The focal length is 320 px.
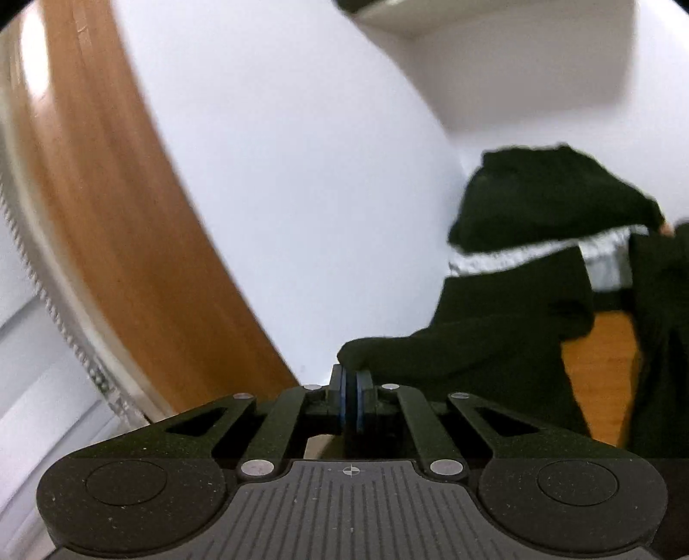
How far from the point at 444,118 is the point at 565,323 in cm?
47.5

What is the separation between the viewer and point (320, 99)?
0.291m

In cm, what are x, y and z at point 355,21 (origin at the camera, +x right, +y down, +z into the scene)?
(0.4, -40.2, 34.8)

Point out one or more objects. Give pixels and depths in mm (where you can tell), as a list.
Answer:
- white wall (302,172): 266 mm
- black garment (495,345)

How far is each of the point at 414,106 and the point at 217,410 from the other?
1.754ft

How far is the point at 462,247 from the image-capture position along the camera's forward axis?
472 mm

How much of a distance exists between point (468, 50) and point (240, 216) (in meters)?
0.590

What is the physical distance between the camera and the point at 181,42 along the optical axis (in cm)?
15.9

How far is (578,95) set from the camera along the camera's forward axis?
0.415 meters

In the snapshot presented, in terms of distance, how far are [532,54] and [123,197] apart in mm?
678

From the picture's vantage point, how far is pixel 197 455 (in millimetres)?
62

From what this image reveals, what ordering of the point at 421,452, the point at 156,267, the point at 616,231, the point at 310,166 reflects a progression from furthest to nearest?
the point at 616,231 → the point at 310,166 → the point at 156,267 → the point at 421,452

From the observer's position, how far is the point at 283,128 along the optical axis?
0.250m

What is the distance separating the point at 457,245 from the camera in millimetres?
480

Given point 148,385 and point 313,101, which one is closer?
point 148,385

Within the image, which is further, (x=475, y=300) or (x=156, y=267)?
(x=475, y=300)

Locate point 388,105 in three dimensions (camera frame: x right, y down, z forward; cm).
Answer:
(5.0, -26.7, 39.8)

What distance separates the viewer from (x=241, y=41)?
0.209 metres
